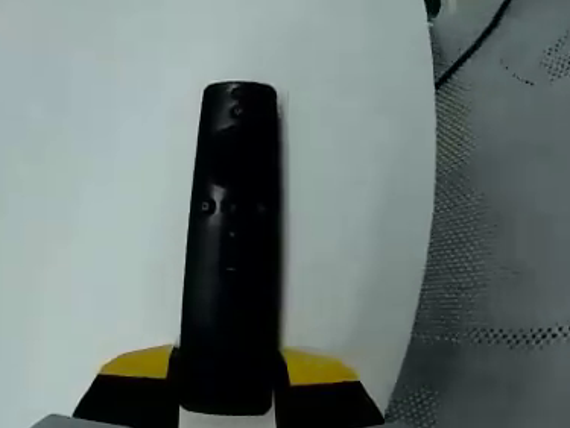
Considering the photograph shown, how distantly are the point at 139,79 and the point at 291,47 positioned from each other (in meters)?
0.10

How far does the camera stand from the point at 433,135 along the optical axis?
6.79 inches

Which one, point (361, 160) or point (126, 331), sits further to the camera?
point (361, 160)

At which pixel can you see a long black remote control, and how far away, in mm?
(228, 239), 114 mm

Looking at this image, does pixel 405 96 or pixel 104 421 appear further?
pixel 405 96

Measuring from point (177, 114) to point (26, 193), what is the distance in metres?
0.10

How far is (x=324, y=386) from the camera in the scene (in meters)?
0.08

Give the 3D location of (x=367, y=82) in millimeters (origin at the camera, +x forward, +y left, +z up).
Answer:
(178, -52, 77)

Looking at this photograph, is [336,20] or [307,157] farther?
[336,20]

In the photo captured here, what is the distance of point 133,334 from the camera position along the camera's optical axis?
0.401 feet

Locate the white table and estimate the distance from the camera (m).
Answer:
(34, 135), 0.141 m

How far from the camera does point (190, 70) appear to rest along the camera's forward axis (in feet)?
0.54

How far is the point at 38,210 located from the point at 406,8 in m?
0.30

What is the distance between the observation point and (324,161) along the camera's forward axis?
158 mm

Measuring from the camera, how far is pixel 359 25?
196mm

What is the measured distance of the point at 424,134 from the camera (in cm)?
17.2

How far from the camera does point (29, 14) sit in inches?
6.76

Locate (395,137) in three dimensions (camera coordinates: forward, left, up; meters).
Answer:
(0.168, -0.063, 0.041)
